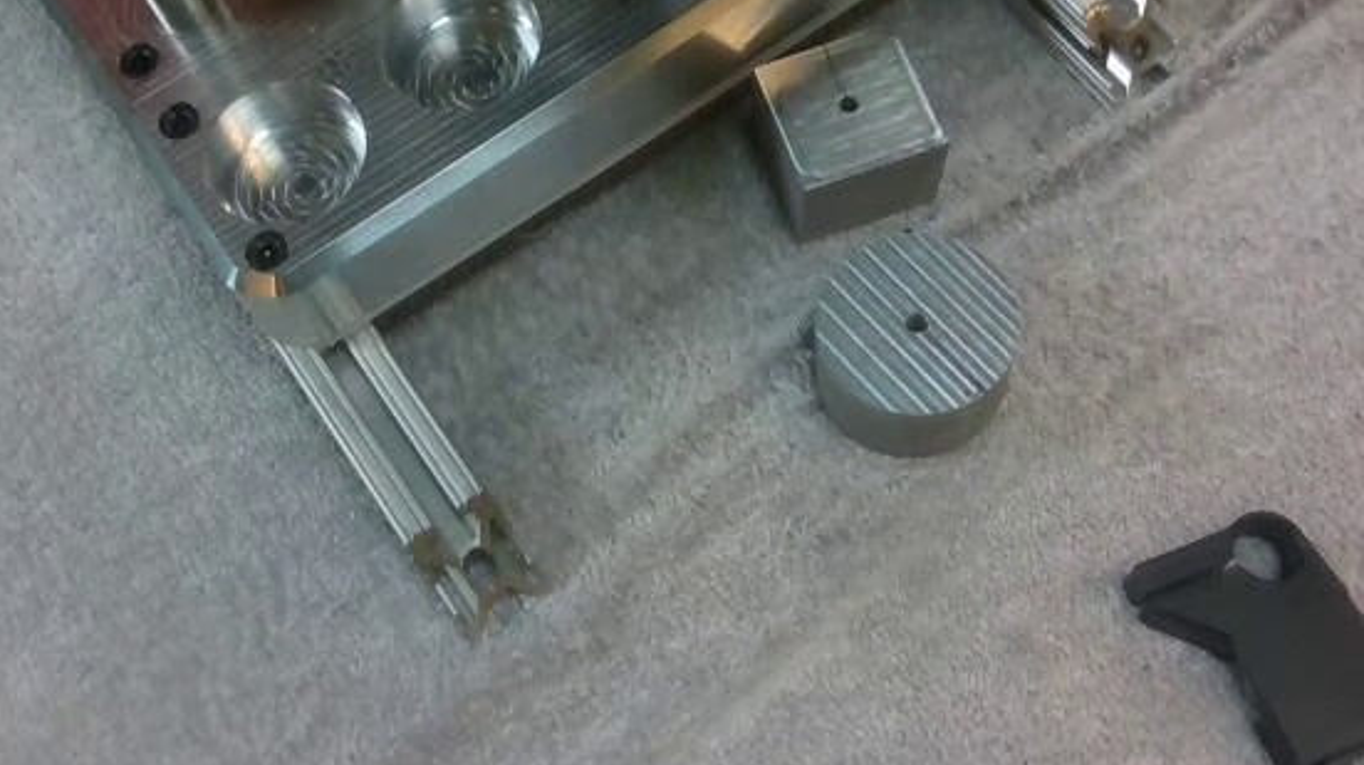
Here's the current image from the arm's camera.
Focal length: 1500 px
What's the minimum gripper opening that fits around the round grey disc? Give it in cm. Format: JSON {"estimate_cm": 4.9}
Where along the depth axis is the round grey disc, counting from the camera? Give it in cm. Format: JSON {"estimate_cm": 37.0}
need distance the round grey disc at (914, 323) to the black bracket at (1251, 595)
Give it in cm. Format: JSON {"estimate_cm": 10.0}
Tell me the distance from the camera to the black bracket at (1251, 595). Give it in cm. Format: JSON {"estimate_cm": 35.4}
